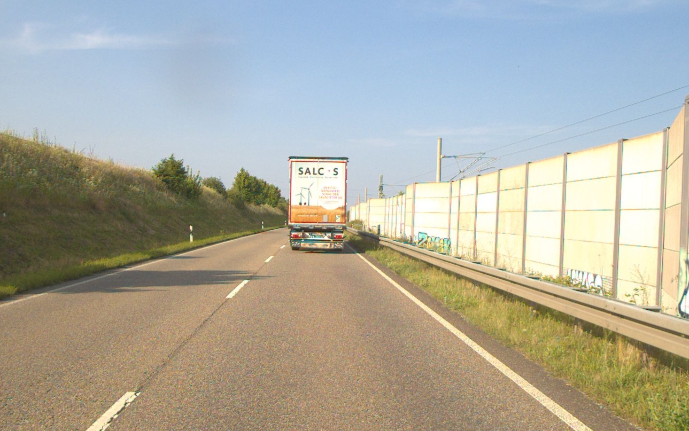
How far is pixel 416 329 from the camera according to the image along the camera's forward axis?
1084 cm

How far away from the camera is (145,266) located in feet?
76.8

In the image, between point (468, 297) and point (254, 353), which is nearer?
point (254, 353)

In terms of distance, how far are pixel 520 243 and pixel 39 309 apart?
25243mm

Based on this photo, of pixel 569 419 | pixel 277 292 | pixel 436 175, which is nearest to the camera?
pixel 569 419

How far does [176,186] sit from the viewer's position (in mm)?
70239

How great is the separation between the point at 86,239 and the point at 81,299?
1768 cm

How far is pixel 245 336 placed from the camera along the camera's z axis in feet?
32.7

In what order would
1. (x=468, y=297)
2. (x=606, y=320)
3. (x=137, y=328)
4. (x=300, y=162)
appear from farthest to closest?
(x=300, y=162) → (x=468, y=297) → (x=137, y=328) → (x=606, y=320)

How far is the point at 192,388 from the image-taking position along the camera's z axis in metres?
6.79

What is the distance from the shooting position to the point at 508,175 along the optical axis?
3672 centimetres

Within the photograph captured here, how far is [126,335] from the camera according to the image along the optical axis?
9.82 meters

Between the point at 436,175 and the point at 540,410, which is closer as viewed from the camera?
the point at 540,410

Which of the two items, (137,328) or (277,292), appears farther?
(277,292)

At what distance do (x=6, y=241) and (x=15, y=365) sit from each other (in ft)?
56.1

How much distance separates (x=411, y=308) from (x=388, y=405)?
23.1 ft

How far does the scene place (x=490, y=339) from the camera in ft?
32.6

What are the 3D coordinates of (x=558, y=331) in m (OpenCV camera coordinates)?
(2.78, 1.44, 9.94)

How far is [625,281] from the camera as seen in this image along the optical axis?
22.9 m

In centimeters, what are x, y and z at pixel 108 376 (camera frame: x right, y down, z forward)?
(-229, 148, 730)

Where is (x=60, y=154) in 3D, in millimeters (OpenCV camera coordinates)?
(-16692, -3390, 44284)

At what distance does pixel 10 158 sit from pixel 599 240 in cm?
2481

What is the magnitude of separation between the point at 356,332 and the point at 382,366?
8.00 ft
